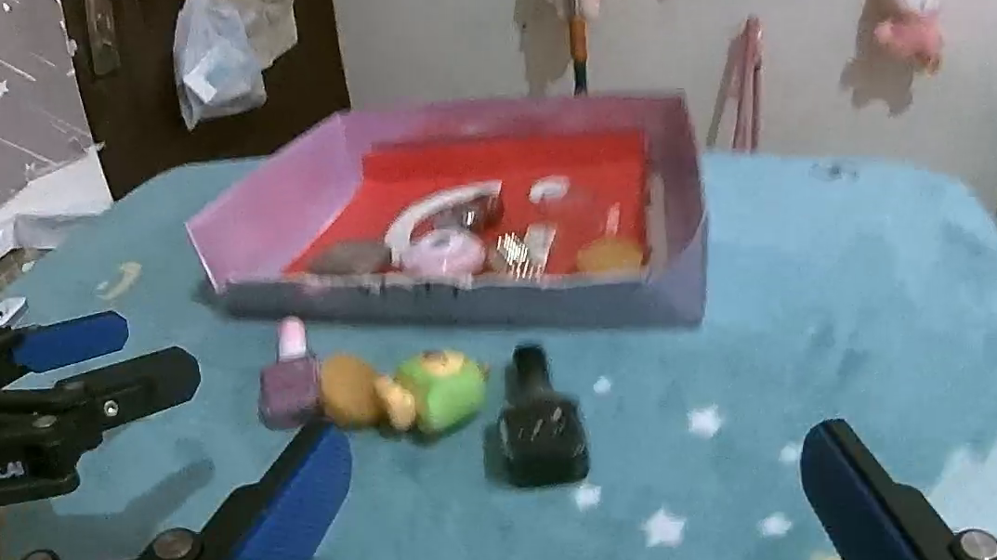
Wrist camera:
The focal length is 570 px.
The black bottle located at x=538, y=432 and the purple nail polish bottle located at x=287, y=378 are 13.6 cm apart.
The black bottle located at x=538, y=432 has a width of 3.4 cm.
